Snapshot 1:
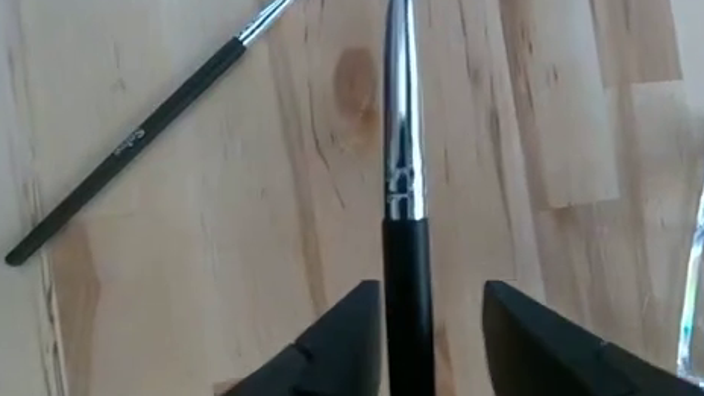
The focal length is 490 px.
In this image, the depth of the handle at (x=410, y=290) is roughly 7.7 centimeters.
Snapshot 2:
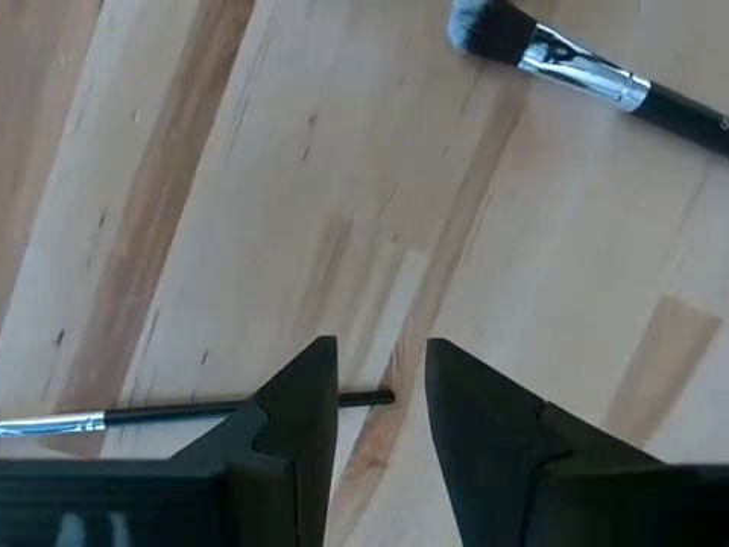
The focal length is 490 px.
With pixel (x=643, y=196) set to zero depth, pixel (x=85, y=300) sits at -2.6 centimeters.
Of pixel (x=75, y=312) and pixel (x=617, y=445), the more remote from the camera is pixel (x=75, y=312).
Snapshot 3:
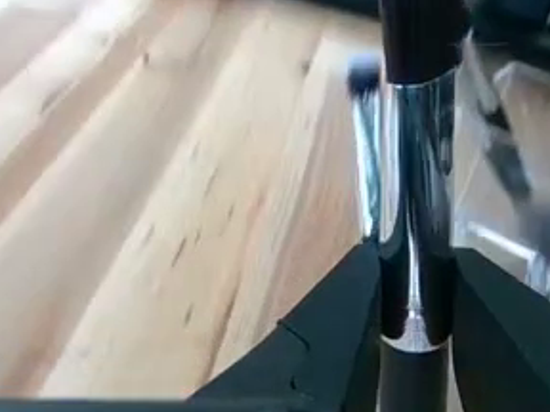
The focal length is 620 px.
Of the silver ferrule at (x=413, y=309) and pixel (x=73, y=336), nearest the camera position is the silver ferrule at (x=413, y=309).
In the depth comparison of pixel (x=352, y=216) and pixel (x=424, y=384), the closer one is pixel (x=424, y=384).
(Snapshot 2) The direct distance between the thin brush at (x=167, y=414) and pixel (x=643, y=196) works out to 19.4 centimeters.
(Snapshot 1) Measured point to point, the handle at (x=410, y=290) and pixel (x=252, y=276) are 11.0 centimeters apart.
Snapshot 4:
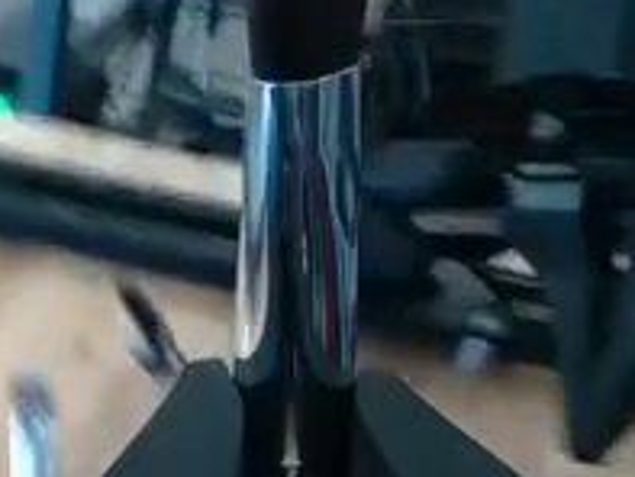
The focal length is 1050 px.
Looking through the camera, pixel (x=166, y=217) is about 60.5 centimeters away.
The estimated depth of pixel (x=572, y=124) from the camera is 34.8 centimeters.
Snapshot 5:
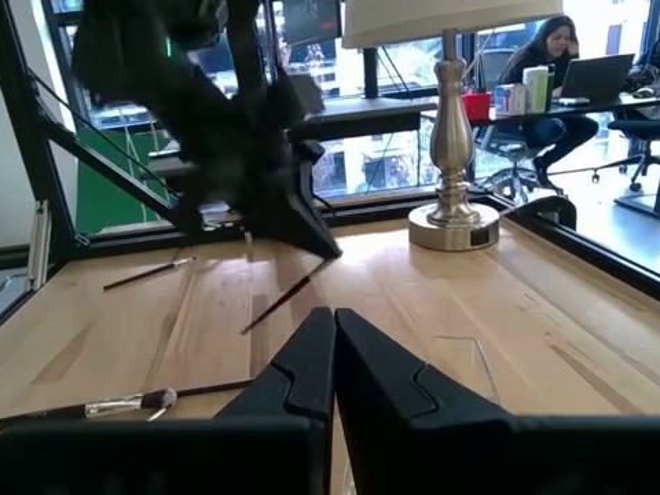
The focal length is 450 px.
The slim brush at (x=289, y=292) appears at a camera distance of 55.0 centimeters.
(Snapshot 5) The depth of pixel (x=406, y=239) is 68.8 centimeters.
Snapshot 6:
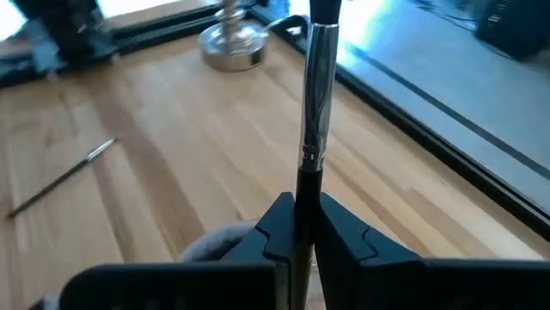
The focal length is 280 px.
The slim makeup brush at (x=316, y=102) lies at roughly 8.1 centimeters from the camera.
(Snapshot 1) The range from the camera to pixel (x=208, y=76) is 17.9 centimeters.
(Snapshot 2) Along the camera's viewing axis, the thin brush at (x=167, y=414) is 17.3 centimeters out.
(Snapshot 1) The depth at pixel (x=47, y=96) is 17.1 centimeters.
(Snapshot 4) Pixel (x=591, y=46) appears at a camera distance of 30.5 centimeters.
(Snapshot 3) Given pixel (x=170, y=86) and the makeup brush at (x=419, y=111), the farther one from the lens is pixel (x=170, y=86).
